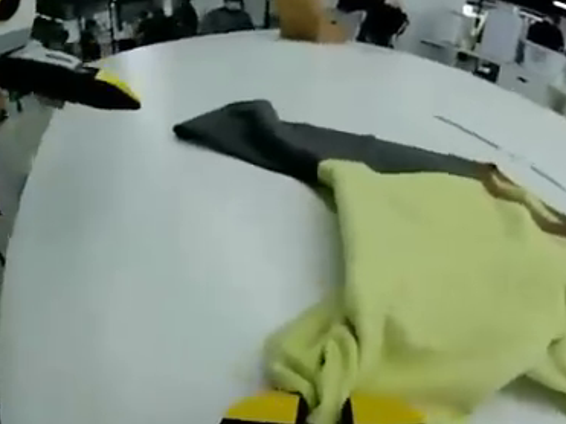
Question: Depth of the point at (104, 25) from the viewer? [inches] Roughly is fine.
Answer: 161 in

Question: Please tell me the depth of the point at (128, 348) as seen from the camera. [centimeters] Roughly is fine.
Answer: 15 cm

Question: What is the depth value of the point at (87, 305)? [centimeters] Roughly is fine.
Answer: 17 cm

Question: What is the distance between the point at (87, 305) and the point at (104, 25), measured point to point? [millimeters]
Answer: 5821 mm

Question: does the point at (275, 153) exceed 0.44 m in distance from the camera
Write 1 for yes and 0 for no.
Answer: 0

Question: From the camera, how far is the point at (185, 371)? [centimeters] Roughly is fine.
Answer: 14 cm

